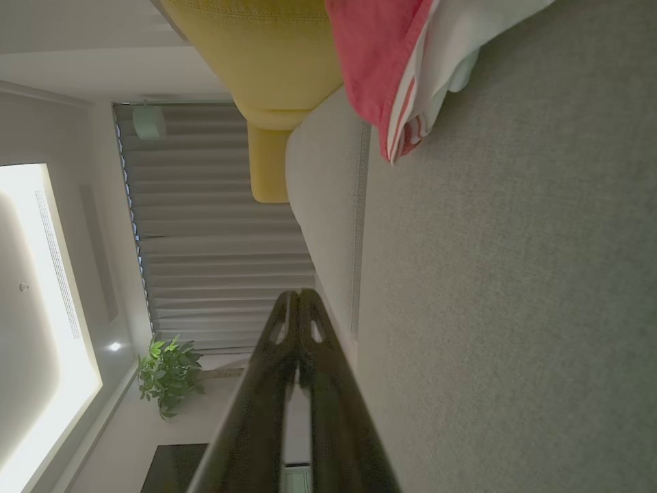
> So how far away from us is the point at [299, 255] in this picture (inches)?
158.8 in
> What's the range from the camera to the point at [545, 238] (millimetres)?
150 mm
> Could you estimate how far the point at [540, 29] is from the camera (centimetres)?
15.2 cm
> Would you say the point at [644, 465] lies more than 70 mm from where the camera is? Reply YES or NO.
YES
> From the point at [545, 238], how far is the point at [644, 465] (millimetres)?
87 mm
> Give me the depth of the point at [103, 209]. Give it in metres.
3.476 m
